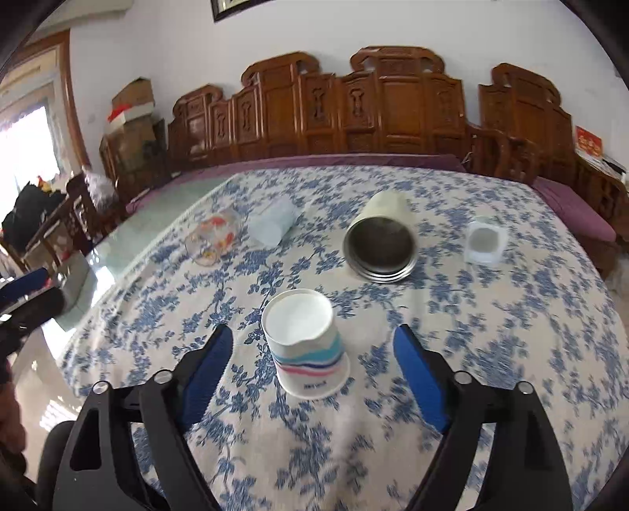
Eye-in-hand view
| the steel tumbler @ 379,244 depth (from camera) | 30.6 cm |
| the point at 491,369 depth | 18.0 cm |
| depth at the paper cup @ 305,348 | 16.0 cm |
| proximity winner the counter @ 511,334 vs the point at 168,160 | the counter @ 511,334 |
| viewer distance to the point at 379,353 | 22.7 cm |
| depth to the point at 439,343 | 22.1 cm |
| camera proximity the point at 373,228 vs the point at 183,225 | the point at 373,228 |
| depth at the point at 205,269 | 38.0 cm |
